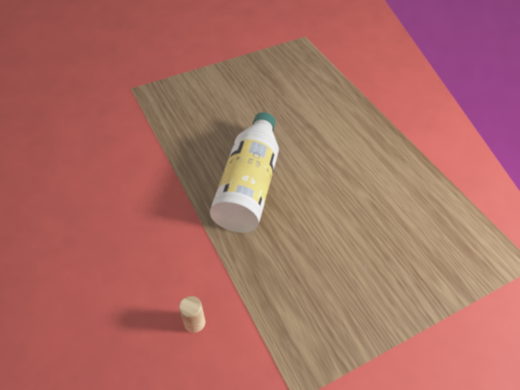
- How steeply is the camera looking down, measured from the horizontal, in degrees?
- approximately 52 deg
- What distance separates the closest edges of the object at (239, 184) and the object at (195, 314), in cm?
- approximately 11cm
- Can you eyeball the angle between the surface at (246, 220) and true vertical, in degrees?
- approximately 0 deg
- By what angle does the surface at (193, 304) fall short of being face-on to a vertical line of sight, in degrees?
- approximately 0 deg
